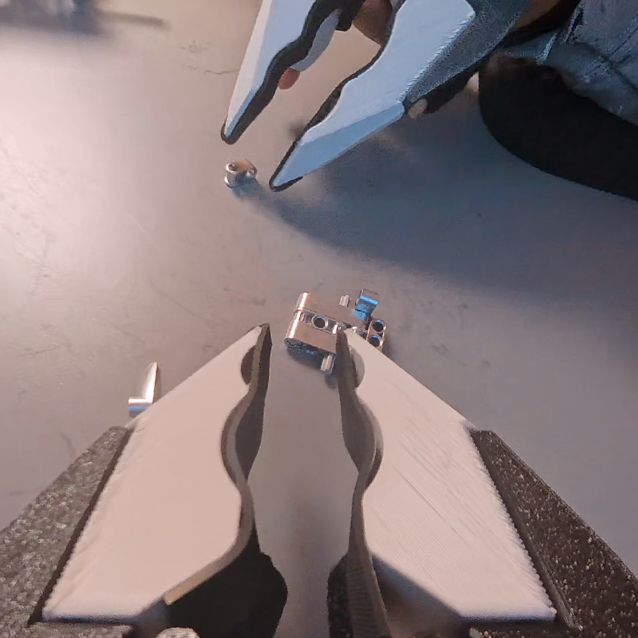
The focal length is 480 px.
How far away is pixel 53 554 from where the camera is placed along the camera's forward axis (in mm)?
66

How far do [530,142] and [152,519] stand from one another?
306 mm

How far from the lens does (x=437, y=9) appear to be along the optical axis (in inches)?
8.25

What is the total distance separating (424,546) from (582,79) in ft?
1.074

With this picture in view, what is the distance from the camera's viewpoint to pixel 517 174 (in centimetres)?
30.2

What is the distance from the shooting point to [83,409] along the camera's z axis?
16.4 cm

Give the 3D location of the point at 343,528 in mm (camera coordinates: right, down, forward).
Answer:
(8, 76, 161)

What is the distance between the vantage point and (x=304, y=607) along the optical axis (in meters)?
0.144

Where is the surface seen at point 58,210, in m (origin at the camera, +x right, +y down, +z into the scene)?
(-0.110, -0.042, 0.209)

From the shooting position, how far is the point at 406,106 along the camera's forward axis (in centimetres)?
21.7

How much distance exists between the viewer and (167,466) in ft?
0.273

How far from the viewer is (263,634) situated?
0.137 metres

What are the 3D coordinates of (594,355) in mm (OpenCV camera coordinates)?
(134, 21, 236)

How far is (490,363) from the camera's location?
0.219m
